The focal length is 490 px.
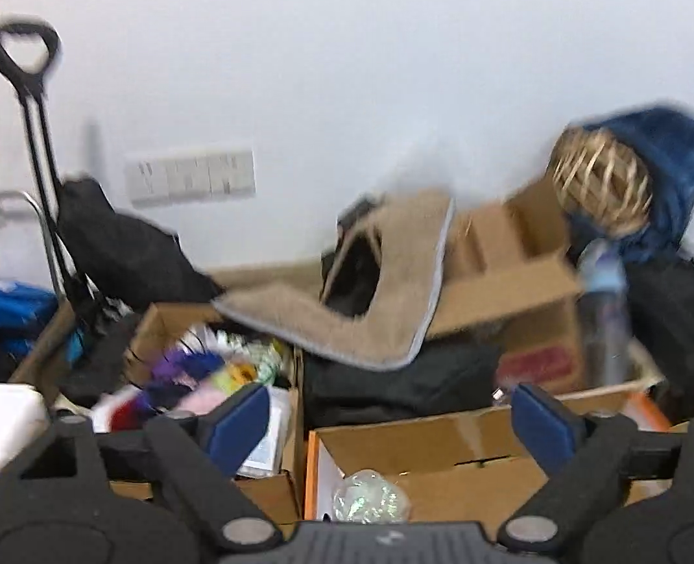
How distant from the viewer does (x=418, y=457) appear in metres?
0.450

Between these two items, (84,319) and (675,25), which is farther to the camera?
(675,25)

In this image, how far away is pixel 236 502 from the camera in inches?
2.71

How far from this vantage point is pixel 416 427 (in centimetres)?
43.5

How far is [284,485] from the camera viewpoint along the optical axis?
1.265ft

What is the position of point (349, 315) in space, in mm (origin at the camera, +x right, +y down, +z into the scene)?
(3, 49, 718)

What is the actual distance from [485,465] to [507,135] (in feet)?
2.183

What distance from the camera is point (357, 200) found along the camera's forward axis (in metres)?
0.922

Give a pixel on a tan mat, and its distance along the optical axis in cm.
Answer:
(384, 302), 59.1 cm

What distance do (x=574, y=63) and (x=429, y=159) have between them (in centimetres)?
36.9

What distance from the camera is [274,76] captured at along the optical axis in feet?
2.695

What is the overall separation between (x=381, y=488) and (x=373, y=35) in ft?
2.459

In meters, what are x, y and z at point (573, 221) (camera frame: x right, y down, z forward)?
(0.419, -0.112, 0.828)

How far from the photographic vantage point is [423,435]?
439 millimetres

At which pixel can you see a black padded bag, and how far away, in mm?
[397,387], 483 mm

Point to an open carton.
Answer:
(514, 289)

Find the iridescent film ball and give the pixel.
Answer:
[368, 496]

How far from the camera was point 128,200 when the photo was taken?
35.22 inches

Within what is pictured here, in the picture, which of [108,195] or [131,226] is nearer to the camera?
[131,226]

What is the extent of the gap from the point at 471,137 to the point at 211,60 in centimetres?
51.5

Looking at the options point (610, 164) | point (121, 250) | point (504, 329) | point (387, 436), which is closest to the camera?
point (387, 436)
